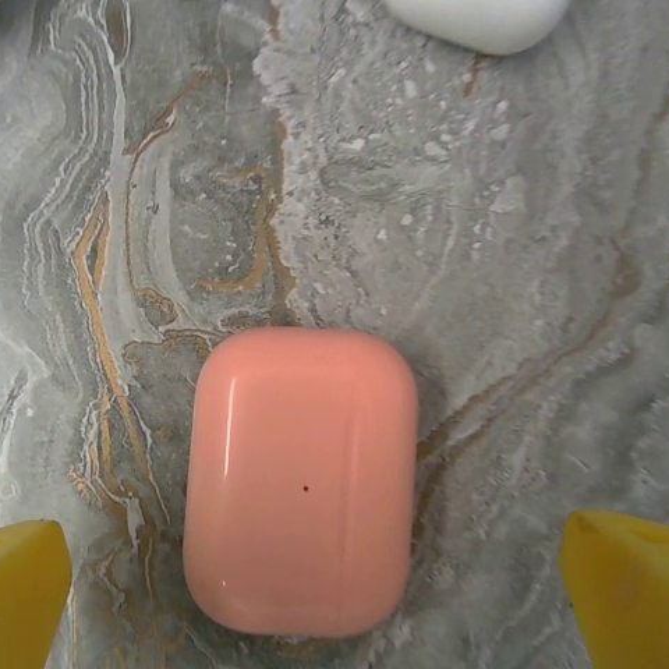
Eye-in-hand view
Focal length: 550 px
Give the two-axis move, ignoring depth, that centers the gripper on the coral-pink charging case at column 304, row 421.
left by 2 millimetres; up by 14 millimetres
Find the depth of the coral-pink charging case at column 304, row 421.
101 millimetres
